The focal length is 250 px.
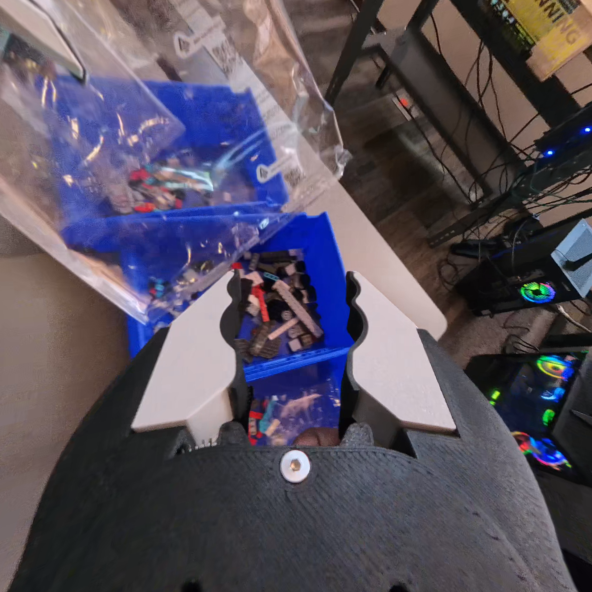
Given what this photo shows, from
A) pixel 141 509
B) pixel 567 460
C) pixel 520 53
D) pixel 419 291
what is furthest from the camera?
pixel 567 460

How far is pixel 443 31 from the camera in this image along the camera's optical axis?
1.59 metres

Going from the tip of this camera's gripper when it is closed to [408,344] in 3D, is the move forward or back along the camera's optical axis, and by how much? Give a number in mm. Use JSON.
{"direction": "back", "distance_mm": 66}

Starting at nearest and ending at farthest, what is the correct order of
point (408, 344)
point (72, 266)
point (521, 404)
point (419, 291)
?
point (408, 344)
point (72, 266)
point (419, 291)
point (521, 404)

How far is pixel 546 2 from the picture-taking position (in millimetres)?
728

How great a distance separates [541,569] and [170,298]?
330 mm

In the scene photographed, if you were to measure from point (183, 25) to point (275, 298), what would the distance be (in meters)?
0.32

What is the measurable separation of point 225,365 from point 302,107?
0.732 feet

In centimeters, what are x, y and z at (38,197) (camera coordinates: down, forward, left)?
(-7.6, 19.2, 19.9)

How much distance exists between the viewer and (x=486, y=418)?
6.5 cm

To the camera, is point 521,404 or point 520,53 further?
point 521,404

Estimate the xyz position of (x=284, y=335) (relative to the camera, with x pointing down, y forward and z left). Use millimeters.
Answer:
(66, 417, 19)

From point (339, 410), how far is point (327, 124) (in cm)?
39.0

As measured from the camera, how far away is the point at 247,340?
397mm

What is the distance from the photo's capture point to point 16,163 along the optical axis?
0.18m

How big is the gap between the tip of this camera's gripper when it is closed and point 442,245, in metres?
1.82

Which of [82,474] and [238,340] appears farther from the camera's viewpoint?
[238,340]

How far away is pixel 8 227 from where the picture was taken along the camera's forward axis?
1.128 ft

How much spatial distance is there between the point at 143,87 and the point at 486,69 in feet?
7.49

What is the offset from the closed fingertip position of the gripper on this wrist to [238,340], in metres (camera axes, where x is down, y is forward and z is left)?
(0.084, 0.234, 0.088)

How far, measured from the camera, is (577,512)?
1.42 meters

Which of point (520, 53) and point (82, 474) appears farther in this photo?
point (520, 53)

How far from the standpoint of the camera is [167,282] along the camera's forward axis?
0.961 feet

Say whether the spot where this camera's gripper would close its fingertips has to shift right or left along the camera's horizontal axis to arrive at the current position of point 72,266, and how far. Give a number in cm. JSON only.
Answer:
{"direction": "left", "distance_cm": 21.8}

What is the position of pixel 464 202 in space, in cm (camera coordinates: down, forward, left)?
(-69.5, 185.0, -125.5)

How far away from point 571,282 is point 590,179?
0.93 m

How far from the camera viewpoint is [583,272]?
1.18 metres
